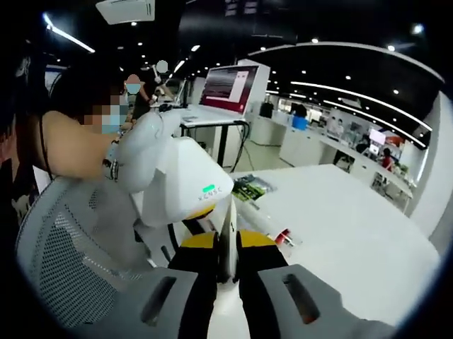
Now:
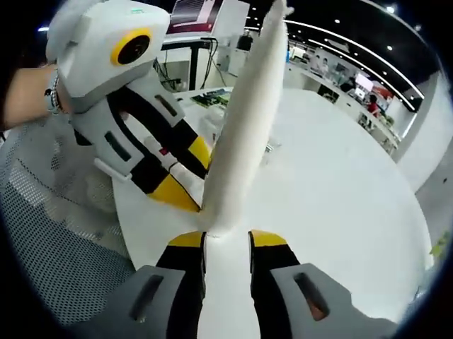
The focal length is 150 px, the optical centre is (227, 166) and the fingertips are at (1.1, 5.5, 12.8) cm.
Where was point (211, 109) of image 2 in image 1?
[246, 205]
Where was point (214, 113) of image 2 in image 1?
[247, 209]
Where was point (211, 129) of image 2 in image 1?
[244, 225]
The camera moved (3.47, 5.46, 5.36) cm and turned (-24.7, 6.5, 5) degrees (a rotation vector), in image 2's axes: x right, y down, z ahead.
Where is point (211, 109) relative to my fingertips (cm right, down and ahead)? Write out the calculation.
Match in image 1: (246, 205)
Lens distortion: too large to triangulate
Depth by eye: about 28.5 cm
Right of the camera: about -3.2 cm
Down from the camera: about -11.6 cm
Offset = (right, down, depth) - fingertips = (-3.2, -11.6, 28.5) - (1.1, 5.5, 12.8) = (-4.3, -17.1, 15.7) cm
Between the fingers? no
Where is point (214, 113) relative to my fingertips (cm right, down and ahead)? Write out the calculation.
Match in image 1: (247, 209)
Lens distortion: too large to triangulate
Depth by eye: about 27.8 cm
Right of the camera: about -2.7 cm
Down from the camera: about -10.4 cm
Offset = (right, down, depth) - fingertips = (-2.7, -10.4, 27.8) - (1.1, 5.5, 12.8) = (-3.8, -15.9, 15.0) cm
Between the fingers? no
